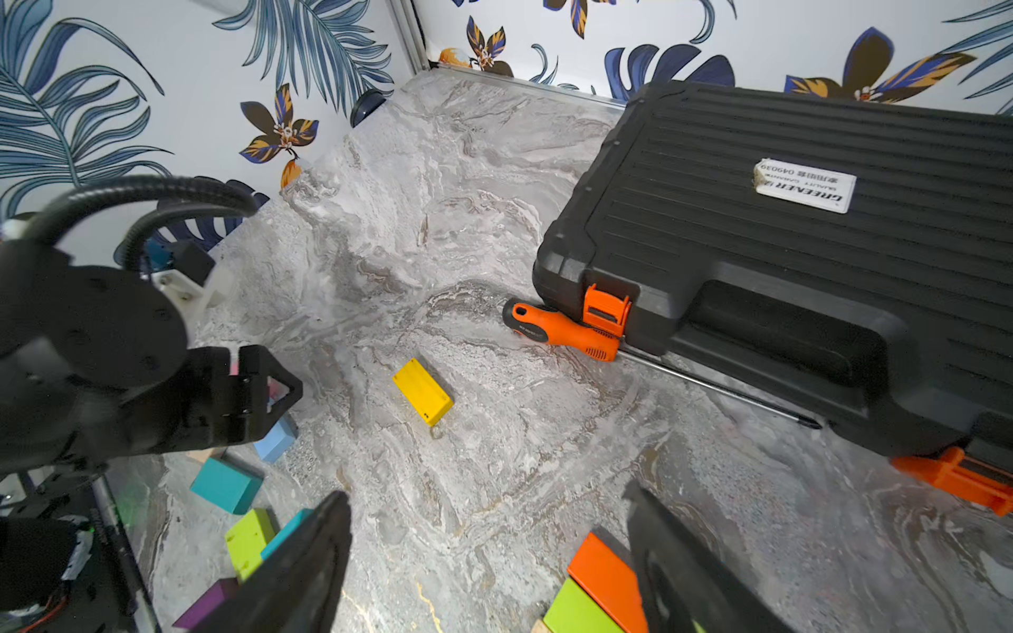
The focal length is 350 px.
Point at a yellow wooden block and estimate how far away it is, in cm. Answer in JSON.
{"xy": [427, 396], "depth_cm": 32.6}
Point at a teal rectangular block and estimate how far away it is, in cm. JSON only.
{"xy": [223, 484], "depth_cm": 32.2}
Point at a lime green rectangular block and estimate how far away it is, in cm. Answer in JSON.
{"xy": [575, 614], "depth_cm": 22.9}
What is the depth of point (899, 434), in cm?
21.5
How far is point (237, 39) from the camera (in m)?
0.495
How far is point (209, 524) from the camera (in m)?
0.320
